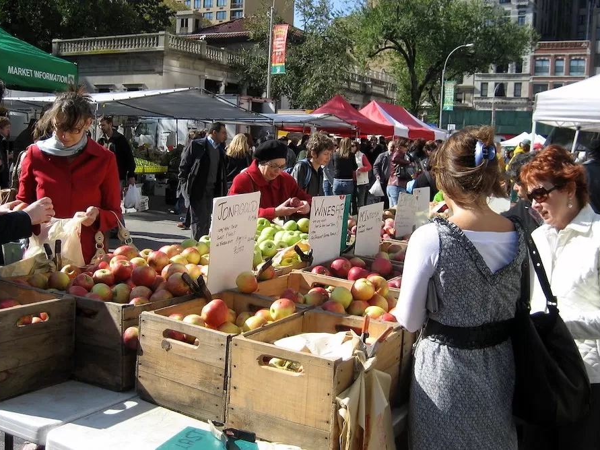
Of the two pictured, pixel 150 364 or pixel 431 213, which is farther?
pixel 431 213

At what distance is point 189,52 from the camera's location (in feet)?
98.7

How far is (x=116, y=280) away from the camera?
2.74 meters

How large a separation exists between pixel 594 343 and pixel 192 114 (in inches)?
431

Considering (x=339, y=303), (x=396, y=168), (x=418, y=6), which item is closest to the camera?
(x=339, y=303)

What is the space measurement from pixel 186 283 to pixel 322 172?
7.87 metres

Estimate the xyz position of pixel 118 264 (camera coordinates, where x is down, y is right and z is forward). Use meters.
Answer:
(0.18, -0.84, 2.77)

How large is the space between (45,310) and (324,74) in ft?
88.1

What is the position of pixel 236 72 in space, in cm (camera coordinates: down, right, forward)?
(-842, -353, 3285)

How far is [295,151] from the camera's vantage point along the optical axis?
14.9 meters

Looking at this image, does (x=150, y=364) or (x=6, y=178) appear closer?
(x=150, y=364)

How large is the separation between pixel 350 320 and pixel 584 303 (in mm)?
920

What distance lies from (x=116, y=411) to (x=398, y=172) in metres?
9.98

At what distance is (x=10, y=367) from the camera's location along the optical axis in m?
2.05

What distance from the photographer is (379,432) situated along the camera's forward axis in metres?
1.84

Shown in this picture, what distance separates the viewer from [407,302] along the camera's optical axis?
1883 millimetres

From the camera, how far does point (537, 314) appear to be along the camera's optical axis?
200 cm

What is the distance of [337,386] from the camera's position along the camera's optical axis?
176cm

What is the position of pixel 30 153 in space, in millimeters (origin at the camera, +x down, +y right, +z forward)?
(-408, -1534, 3400)

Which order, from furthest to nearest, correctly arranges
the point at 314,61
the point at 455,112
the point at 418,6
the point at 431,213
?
the point at 455,112 → the point at 418,6 → the point at 314,61 → the point at 431,213

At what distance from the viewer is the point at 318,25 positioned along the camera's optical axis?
28.6m

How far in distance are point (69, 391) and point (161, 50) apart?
92.9ft

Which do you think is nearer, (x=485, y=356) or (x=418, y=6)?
(x=485, y=356)
